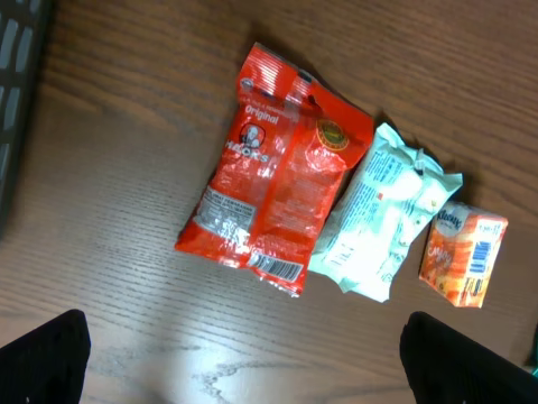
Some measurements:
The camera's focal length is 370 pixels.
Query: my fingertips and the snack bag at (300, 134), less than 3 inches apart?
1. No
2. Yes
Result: 1
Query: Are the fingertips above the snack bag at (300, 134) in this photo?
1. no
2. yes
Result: 1
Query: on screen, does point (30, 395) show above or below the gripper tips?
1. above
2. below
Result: 2
